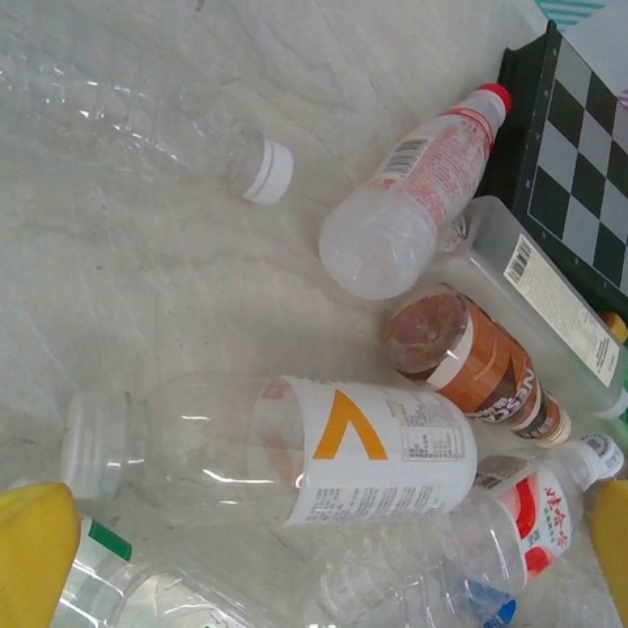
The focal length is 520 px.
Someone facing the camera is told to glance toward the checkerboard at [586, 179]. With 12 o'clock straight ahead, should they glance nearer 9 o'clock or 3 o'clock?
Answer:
9 o'clock
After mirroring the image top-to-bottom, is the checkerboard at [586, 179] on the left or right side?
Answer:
Right
